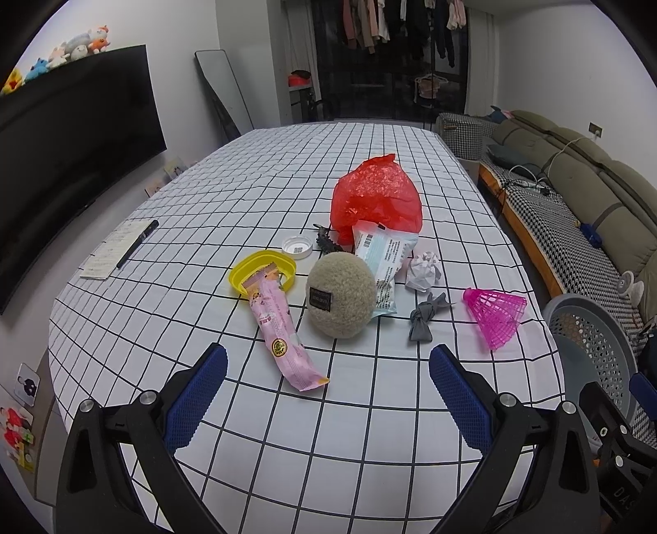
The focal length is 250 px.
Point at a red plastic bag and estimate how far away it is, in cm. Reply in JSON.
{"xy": [377, 193], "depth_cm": 24.9}
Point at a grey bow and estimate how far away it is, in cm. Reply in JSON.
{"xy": [421, 316], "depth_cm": 22.7}
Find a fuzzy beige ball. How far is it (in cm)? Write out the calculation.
Pixel: (341, 288)
Edges: (340, 338), (341, 252)
Apparent size = sqrt((341 - 340)^2 + (338 - 252)^2) = 86 px
Actual size: about 7.4 cm
Depth = focal length * actual size / apparent size = 250 * 7.4 / 86 = 21.5 cm
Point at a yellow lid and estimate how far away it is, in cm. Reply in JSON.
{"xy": [249, 265], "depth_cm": 30.2}
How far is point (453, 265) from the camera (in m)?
0.292
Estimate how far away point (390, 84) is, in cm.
273.4
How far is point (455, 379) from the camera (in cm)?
8.3
